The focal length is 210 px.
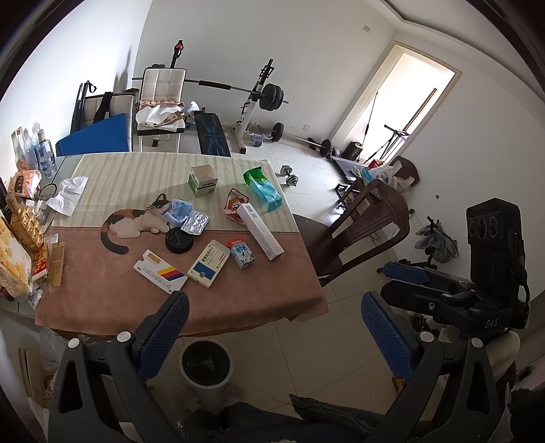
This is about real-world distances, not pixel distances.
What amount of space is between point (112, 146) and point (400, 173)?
9.246 ft

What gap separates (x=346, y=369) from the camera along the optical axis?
1.19 metres

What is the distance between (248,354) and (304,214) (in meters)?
1.46

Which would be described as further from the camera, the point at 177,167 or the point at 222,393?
the point at 222,393

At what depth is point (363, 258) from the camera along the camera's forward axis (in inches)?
43.59

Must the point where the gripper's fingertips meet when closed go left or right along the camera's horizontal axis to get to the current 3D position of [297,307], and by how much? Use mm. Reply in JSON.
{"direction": "right", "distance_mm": 76}

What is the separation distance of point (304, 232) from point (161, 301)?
38.51 inches

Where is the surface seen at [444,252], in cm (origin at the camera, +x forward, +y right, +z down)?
(150.8, 167.3, 20.8)

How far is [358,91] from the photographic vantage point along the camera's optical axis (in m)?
2.60

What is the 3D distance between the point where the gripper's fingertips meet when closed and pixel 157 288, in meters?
0.44

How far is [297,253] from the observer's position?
2.292 ft

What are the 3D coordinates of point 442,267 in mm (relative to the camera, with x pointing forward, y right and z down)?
(1650, 1812, 387)

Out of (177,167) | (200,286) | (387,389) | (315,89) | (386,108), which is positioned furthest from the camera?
(386,108)

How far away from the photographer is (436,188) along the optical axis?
1.80 meters

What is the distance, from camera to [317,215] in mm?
2194

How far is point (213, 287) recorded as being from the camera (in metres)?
0.52

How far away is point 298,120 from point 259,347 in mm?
3017

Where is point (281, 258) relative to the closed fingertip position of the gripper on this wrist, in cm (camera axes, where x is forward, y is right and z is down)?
(52.7, 2.9, 5.3)

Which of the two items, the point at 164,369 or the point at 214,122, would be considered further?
the point at 214,122

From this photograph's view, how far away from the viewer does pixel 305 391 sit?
40.04 inches

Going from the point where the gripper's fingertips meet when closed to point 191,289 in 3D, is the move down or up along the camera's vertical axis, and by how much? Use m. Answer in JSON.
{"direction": "down", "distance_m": 0.114}

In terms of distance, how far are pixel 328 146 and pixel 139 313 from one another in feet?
11.19

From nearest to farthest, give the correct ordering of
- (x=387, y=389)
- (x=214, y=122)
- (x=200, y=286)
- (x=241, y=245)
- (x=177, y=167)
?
(x=200, y=286), (x=241, y=245), (x=177, y=167), (x=387, y=389), (x=214, y=122)

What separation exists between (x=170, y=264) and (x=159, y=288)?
0.246ft

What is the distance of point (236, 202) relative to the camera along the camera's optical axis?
70.9 centimetres

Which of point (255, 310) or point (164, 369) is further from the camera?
point (164, 369)

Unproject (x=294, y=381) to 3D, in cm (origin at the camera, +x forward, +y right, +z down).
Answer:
(103.6, 13.7, 92.7)
